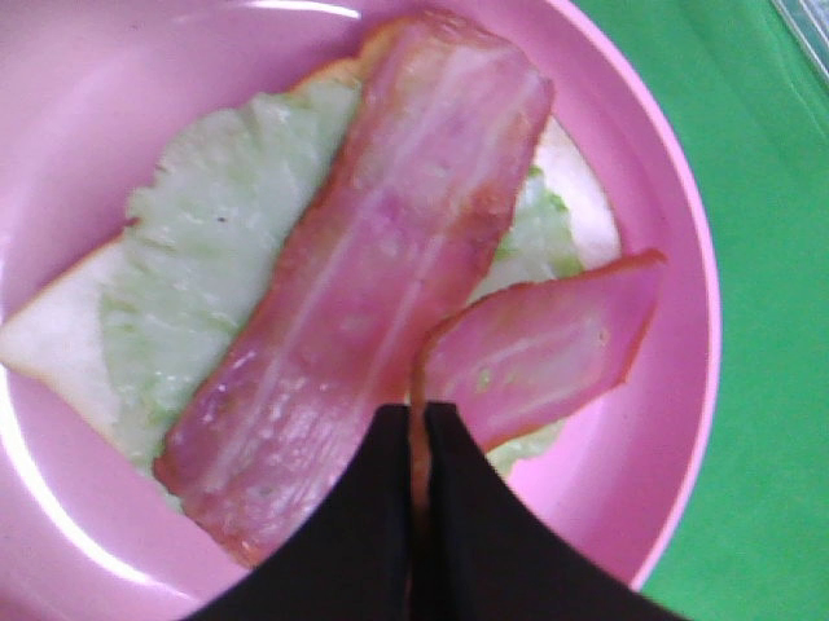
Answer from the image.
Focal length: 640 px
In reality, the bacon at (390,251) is 3.8 centimeters wide.
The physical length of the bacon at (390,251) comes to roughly 13.5 centimeters.
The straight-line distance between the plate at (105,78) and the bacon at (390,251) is 8.0 centimeters.
